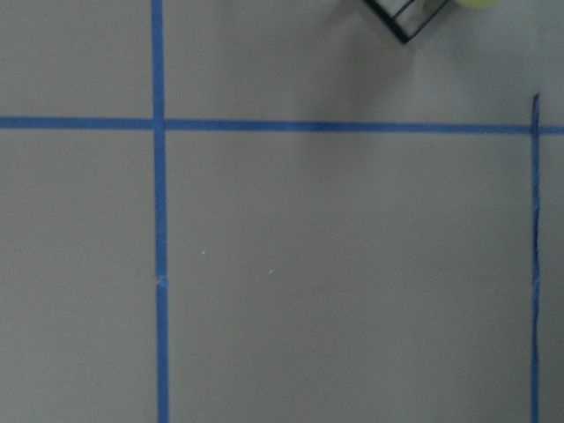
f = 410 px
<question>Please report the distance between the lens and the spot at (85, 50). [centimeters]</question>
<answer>Close to 35.2 centimeters.</answer>
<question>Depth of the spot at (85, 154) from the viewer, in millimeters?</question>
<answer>That's 353 millimeters.</answer>
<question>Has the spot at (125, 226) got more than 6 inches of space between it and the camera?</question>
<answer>Yes</answer>
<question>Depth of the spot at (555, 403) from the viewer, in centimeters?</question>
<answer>The spot at (555, 403) sits about 46.5 centimeters away.</answer>
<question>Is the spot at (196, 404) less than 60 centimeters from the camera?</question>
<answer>Yes</answer>
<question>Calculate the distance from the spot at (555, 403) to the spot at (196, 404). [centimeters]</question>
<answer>Looks like 40.4 centimeters.</answer>
